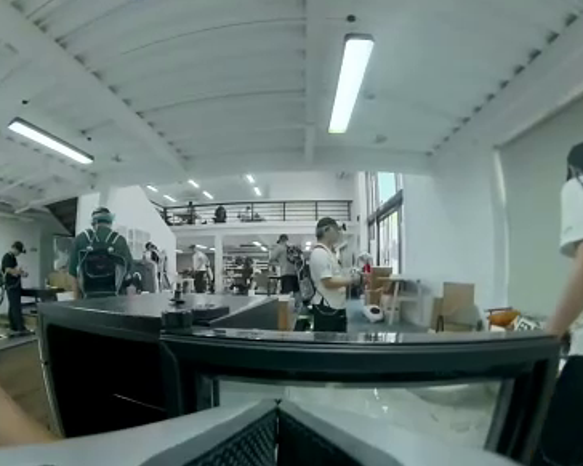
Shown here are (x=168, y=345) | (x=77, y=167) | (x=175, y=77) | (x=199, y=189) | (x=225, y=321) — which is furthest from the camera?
(x=199, y=189)

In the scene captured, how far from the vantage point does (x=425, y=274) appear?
11.528 feet

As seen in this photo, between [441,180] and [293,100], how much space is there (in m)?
2.215

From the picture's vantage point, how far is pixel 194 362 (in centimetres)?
17.3

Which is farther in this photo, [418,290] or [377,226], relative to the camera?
[377,226]

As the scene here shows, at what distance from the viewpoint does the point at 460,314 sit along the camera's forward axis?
2.436 meters

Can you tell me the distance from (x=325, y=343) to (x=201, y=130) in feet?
10.495

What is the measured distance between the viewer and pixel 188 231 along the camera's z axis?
4.542 metres

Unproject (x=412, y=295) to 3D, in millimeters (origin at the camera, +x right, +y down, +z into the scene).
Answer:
(1861, 896, 3415)

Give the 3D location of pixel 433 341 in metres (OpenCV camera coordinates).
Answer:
(0.119, 0.085, 0.171)

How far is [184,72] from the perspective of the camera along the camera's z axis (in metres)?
1.898

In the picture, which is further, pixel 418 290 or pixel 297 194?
pixel 297 194

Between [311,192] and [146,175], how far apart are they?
2.882 m

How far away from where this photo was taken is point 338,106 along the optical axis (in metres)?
2.013

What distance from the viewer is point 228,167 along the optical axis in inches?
137.03

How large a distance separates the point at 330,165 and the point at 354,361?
11.355 ft

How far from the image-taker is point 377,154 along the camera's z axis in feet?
11.120

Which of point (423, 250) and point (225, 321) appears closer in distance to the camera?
point (225, 321)

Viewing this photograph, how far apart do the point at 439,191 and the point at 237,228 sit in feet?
11.100

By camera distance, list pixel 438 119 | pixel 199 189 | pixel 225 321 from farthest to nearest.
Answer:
1. pixel 199 189
2. pixel 438 119
3. pixel 225 321

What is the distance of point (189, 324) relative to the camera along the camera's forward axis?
20.6 centimetres

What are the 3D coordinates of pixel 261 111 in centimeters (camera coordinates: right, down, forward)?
(-30.8, -133.5, 258.6)

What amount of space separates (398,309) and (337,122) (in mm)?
2850
